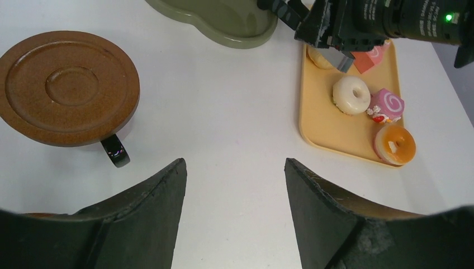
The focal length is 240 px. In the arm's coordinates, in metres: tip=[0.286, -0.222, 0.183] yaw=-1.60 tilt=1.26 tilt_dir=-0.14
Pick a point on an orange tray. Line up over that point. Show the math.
Orange tray: at (340, 133)
Where the gripper would land: (192, 196)
Offset right in the picture ≈ 0.244 m
Offset up in the picture ≈ 0.111 m
Picture right, in the arm's axes = (cos(yaw), sin(yaw)) = (cos(-1.60), sin(-1.60)) = (-0.029, -1.000)
Picture up, in the arm's axes = (-sin(yaw), cos(yaw)) = (1.000, -0.029)
Move = offset right × picture right + offset up × picture up = 0.244 × (-0.029, -1.000) + 0.111 × (1.000, -0.029) = (0.104, -0.247) m
Target = tip + move = (0.286, -0.222) + (0.104, -0.247) = (0.390, -0.469) m
Length of the move = √(0.104² + (-0.247)²) = 0.268 m
Already lined up (within 0.02 m)? 0.268 ≥ 0.02, so no
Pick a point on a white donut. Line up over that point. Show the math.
White donut: at (351, 93)
Where the gripper would land: (192, 196)
Offset right in the picture ≈ 0.252 m
Offset up in the picture ≈ 0.172 m
Picture right, in the arm's axes = (cos(yaw), sin(yaw)) = (cos(-1.60), sin(-1.60)) = (-0.029, -1.000)
Picture up, in the arm's axes = (-sin(yaw), cos(yaw)) = (1.000, -0.029)
Move = offset right × picture right + offset up × picture up = 0.252 × (-0.029, -1.000) + 0.172 × (1.000, -0.029) = (0.165, -0.257) m
Target = tip + move = (0.286, -0.222) + (0.165, -0.257) = (0.451, -0.479) m
Length of the move = √(0.165² + (-0.257)²) = 0.305 m
Already lined up (within 0.02 m)? 0.305 ≥ 0.02, so no
